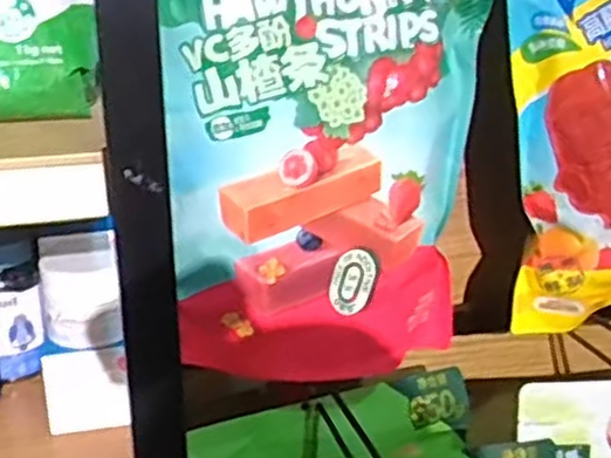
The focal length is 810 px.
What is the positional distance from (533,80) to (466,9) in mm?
90

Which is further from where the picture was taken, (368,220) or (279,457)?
(279,457)

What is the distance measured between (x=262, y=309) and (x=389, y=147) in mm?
159

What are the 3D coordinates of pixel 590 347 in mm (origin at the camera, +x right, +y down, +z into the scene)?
(283, 117, 834)

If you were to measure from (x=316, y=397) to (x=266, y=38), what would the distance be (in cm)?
31.0

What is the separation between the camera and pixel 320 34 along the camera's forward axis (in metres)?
0.59

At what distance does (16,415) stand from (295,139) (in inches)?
11.86

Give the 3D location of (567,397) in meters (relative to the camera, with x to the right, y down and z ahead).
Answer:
(0.228, 0.147, 0.734)

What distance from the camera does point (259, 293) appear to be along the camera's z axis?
628mm

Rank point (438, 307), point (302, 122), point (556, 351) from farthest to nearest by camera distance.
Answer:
point (556, 351), point (438, 307), point (302, 122)

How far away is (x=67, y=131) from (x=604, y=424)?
0.54 m

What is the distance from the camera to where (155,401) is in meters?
0.45

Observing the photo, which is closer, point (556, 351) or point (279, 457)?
point (279, 457)

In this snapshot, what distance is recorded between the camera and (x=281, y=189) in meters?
0.61

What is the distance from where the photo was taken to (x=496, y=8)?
2.134 feet

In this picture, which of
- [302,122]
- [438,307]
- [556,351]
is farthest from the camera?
[556,351]

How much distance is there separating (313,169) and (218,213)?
8.0 cm

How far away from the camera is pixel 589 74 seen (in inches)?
25.98

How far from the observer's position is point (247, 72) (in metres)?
0.59

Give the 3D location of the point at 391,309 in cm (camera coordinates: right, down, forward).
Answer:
(6.7, 6.3, 64.7)

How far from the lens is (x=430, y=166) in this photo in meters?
0.63

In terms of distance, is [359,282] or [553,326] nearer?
[359,282]

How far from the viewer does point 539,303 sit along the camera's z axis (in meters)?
0.72
